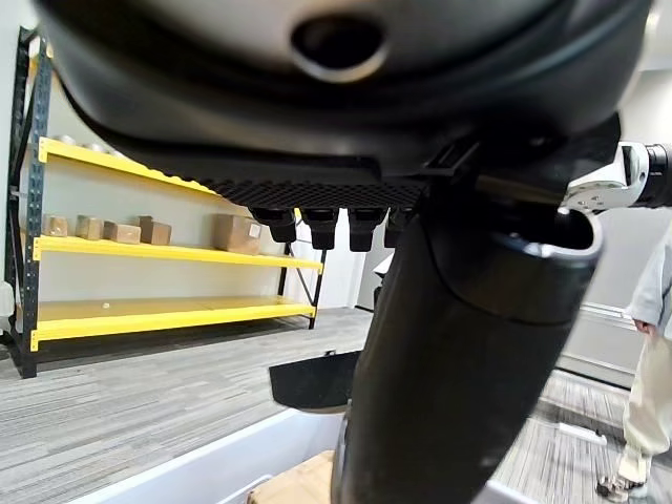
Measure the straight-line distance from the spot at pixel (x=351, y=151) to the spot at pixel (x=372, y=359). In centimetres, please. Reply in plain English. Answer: Estimated: 4.9 cm.
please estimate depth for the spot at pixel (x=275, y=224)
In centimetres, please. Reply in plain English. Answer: It's roughly 14.4 cm from the lens.
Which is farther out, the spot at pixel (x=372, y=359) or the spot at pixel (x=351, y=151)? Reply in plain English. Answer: The spot at pixel (x=372, y=359), by depth.
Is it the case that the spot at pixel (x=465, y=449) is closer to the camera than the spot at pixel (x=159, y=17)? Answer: nope
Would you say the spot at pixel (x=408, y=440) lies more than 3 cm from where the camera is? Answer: yep
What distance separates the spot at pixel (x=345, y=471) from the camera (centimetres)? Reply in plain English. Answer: Estimated at 9.1 cm.
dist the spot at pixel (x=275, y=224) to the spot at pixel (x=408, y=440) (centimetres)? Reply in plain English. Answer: Estimated: 10.3 cm.
